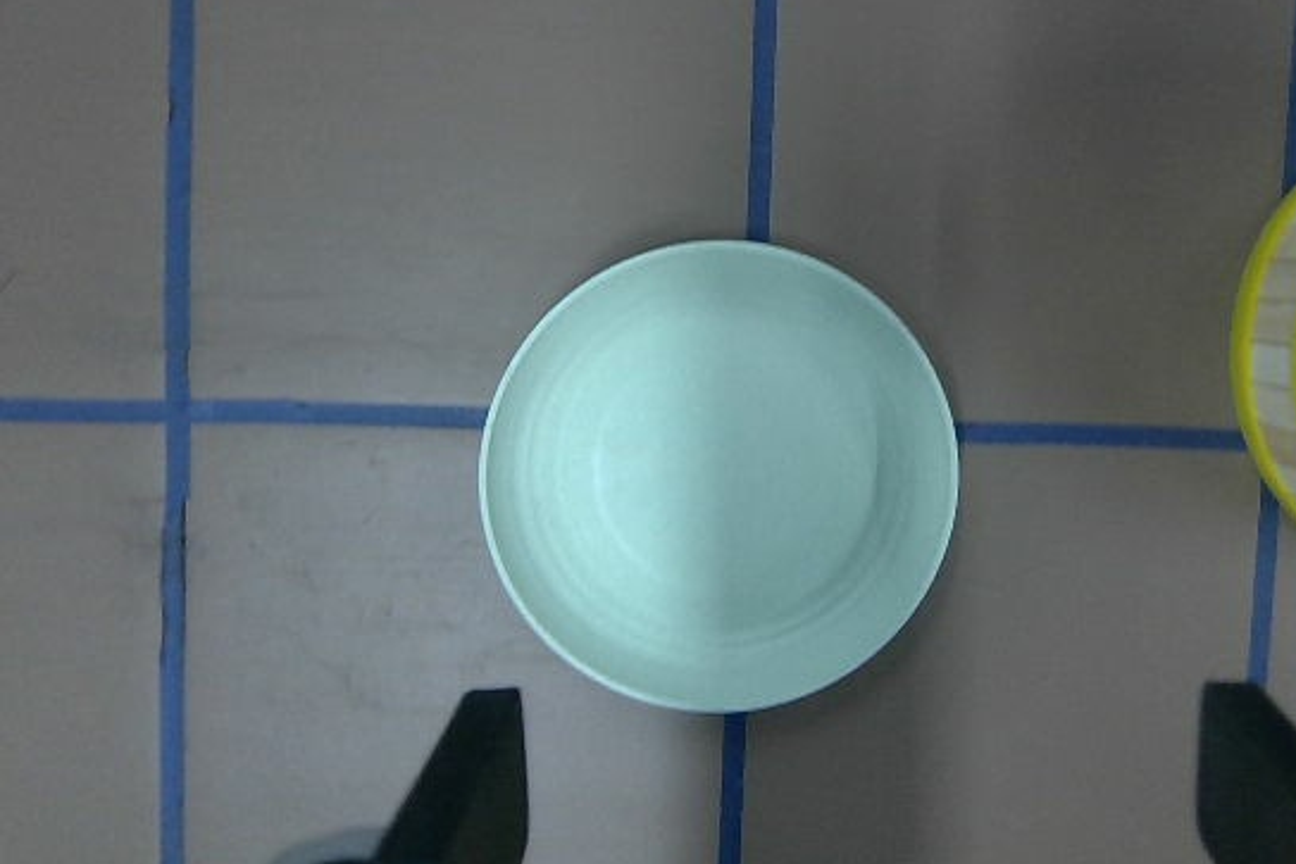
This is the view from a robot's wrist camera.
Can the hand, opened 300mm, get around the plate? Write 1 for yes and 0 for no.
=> 1
